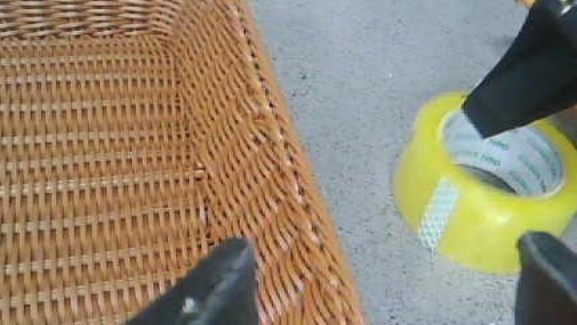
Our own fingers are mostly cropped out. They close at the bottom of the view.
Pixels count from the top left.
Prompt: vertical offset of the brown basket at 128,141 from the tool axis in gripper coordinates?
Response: The TCP, moving up or down in the gripper's own frame to center on the brown basket at 128,141, needs to go 6.5 centimetres down.

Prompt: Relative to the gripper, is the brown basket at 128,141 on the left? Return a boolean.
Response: True

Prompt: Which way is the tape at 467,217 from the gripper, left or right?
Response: Aligning the TCP with the tape at 467,217 requires a shift to the right.

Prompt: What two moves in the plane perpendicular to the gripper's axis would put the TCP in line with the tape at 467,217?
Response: To line the gripper up with the tape at 467,217 in its own frame, it should move 4.8 centimetres right and 10.1 centimetres down.

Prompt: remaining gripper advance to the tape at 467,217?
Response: Projected onto the approach axis, the distance from the fingertips to the tape at 467,217 comes to 22.0 centimetres.

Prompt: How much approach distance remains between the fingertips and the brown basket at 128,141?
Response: Moving straight along its axis, the tool tip reaches the level of the brown basket at 128,141 after 24.5 centimetres.

